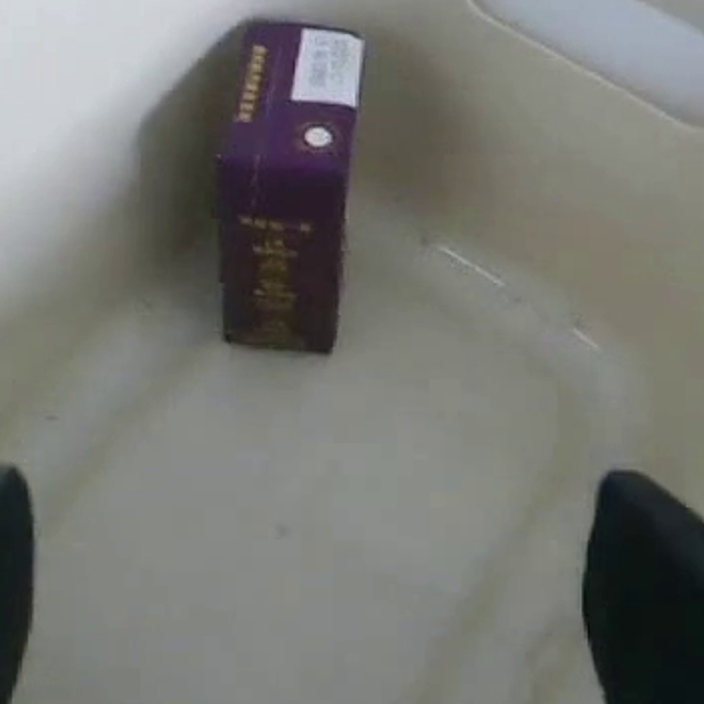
The small printed label near (329,55) has a width of 0.6 inches.
Looking through the camera, the small printed label near (329,55) is about 9.4 inches away.
